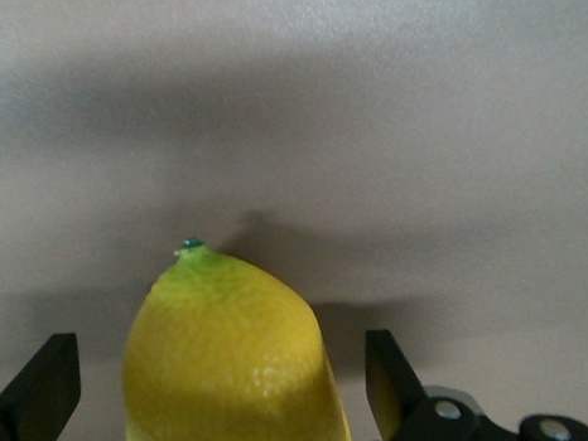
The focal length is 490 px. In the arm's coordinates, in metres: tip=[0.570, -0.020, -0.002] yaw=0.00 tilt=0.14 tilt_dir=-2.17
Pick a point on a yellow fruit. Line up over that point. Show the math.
Yellow fruit: at (229, 378)
Going straight down, the gripper lands at: (223, 338)
Error right in the picture ≈ 0.008 m
Error up in the picture ≈ 0.018 m (measured parallel to the ground, though from here the point appears below the landing spot)
Picture right, in the arm's axes = (cos(yaw), sin(yaw)) = (cos(0.00), sin(0.00)) = (1.000, 0.000)
Picture up, in the arm's axes = (-sin(yaw), cos(yaw)) = (0.000, 1.000)
Move = error right * picture right + error up * picture up = 0.008 * (1.000, 0.000) + 0.018 * (0.000, 1.000) = (0.008, 0.018) m
Goal = tip + move = (0.570, -0.020) + (0.008, 0.018) = (0.578, -0.002) m
Distance to move = sqrt(0.008^2 + 0.018^2) = 0.01970 m
Lined up before the move (within 0.02 m)? 0.01970 < 0.02, so yes
